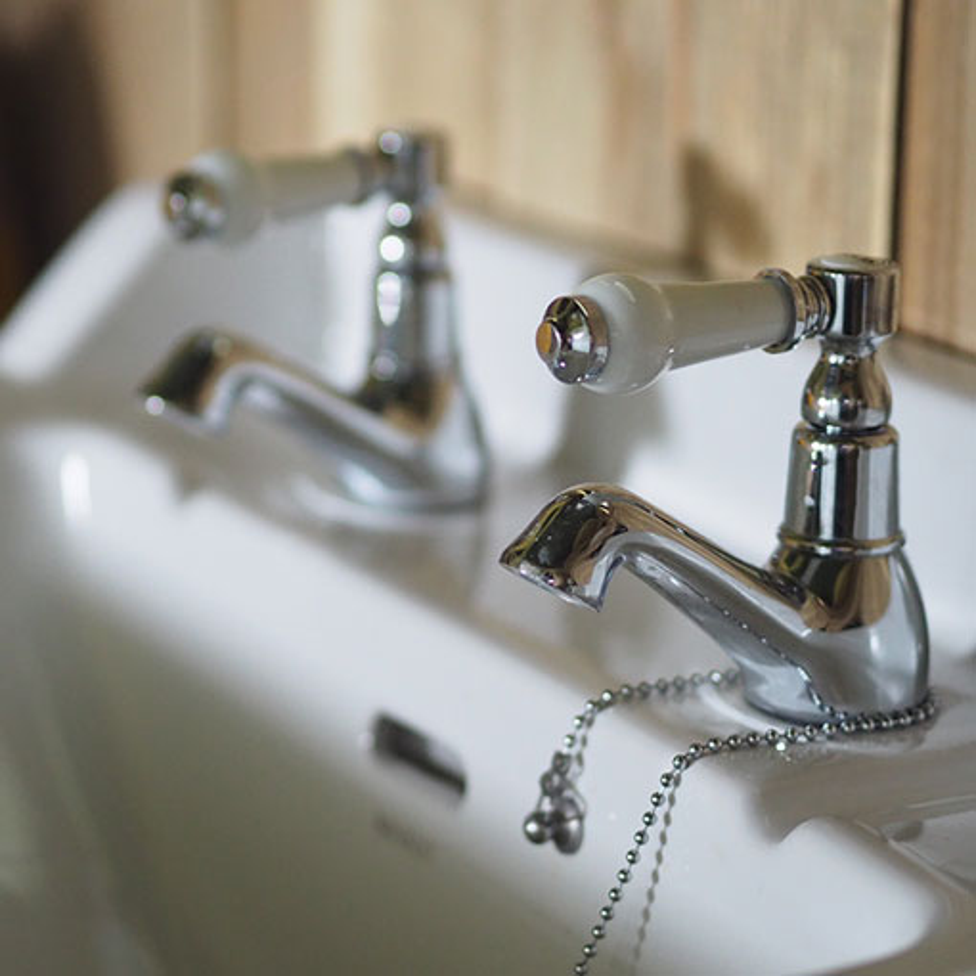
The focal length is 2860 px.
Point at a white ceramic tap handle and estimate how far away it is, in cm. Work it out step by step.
Location: (657, 328)
Edge pixels: (538, 345), (793, 307)
Apparent size = sqrt((793 - 538)^2 + (345 - 307)^2) = 258 px
True size ≈ 5.8 cm
Depth = focal length * true size / apparent size = 2860 * 5.8 / 258 = 64.3 cm
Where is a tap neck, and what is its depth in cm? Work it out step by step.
Location: (846, 427)
Edge pixels: (839, 554), (873, 266)
Apparent size = sqrt((873 - 839)^2 + (554 - 266)^2) = 290 px
True size ≈ 6.9 cm
Depth = focal length * true size / apparent size = 2860 * 6.9 / 290 = 68.0 cm
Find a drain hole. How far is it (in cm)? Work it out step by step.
Location: (420, 753)
Edge pixels: (374, 726), (465, 783)
Apparent size = sqrt((465 - 374)^2 + (783 - 726)^2) = 107 px
True size ≈ 3.0 cm
Depth = focal length * true size / apparent size = 2860 * 3.0 / 107 = 80.2 cm
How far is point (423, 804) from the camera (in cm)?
77.2
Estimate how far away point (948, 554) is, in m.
0.758
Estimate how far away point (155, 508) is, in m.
0.903
